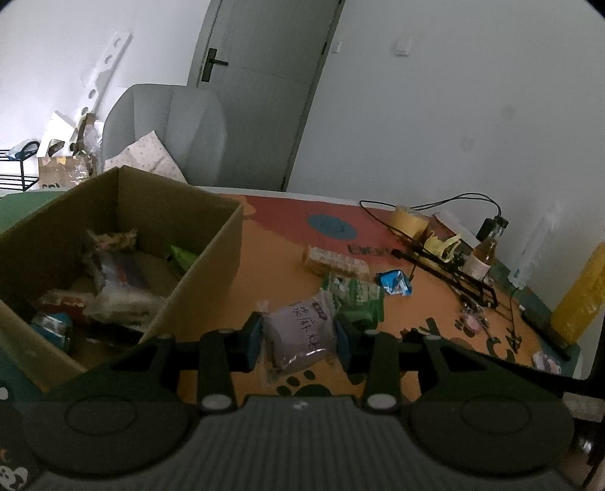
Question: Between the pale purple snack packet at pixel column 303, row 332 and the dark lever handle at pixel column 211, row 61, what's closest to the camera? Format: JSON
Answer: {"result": "pale purple snack packet"}

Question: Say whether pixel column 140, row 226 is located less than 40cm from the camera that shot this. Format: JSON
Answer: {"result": true}

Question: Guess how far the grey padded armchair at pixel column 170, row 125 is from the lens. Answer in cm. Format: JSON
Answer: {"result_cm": 89.4}

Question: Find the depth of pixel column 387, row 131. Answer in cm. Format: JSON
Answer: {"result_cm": 117.3}

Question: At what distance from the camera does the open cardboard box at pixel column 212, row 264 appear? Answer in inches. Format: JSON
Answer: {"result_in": 7.8}

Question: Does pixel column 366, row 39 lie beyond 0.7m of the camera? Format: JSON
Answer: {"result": true}

